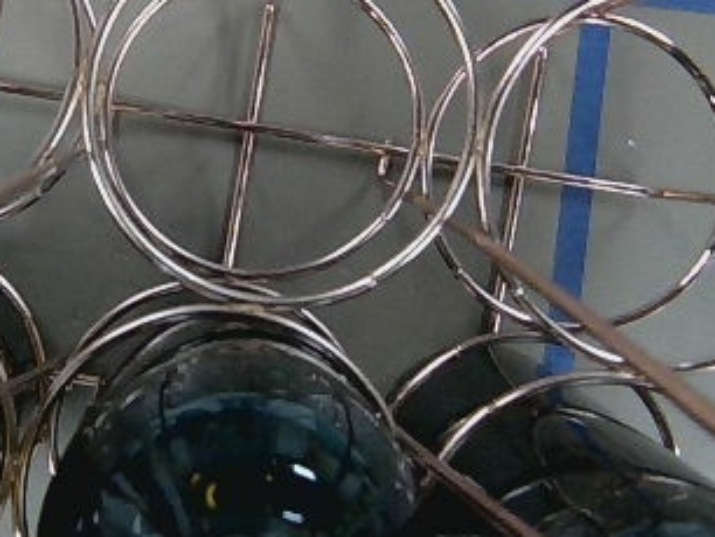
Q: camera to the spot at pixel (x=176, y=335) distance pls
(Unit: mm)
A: About 208 mm.
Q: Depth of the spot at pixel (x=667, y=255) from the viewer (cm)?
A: I'd estimate 36.4 cm.
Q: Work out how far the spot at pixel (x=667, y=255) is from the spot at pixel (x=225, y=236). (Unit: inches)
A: They're about 5.6 in apart.
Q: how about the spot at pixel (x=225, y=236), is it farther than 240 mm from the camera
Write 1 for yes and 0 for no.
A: 1
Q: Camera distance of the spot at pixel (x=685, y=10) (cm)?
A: It's 35.8 cm away.
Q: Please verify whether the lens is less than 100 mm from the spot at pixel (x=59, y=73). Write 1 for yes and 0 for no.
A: 0
